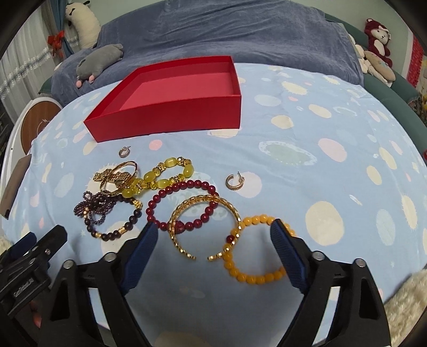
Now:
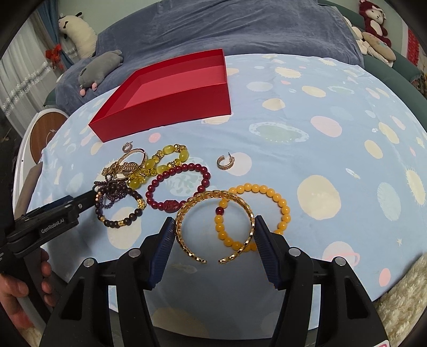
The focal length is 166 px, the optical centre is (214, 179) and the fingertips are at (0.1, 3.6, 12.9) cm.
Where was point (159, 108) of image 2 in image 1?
[164, 113]
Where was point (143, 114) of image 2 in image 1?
[146, 118]
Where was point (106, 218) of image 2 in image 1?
[99, 232]
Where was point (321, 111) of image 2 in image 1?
[327, 133]
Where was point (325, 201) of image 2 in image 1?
[331, 227]
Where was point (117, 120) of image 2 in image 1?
[114, 121]
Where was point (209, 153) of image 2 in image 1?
[217, 170]
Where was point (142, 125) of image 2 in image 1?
[142, 129]
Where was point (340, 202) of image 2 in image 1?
[344, 228]
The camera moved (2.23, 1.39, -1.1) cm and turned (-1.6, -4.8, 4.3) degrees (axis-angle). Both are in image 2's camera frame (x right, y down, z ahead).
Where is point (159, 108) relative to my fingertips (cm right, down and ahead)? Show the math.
In image 1: (164, 113)
Lens distortion: too large to triangulate
Depth by eye ~ 20.6 cm
Right of the camera ~ -7.6 cm
Down from the camera ~ -9.9 cm
Offset = (right, down, depth) - fingertips = (-7.6, -9.9, 20.6) - (0.1, 3.6, 12.9) = (-7.7, -13.5, 7.7) cm
Between the fingers? no
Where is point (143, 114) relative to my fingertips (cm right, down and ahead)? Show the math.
In image 1: (146, 118)
Lens distortion: large, but it mostly cancels out here
Corrected for the turn = (146, 118) rotated by (1.6, 4.8, -4.3) degrees = (157, 119)
Disparity in x = 157 - 143 = 14 px
Pixels from centre = 157 - 214 = -57 px
Depth = (focal length * move right - pixels from centre * move ahead) / disparity = (166 * 2.23 - (-57) * (-1.1)) / 14 = (370.18 - 62.7) / 14 = 307.48 / 14 = 22.0 cm
Right of the camera ~ -10.6 cm
Down from the camera ~ -9.8 cm
Offset = (right, down, depth) - fingertips = (-10.6, -9.8, 22.0) - (0.1, 3.6, 12.9) = (-10.7, -13.4, 9.1) cm
Between the fingers? no
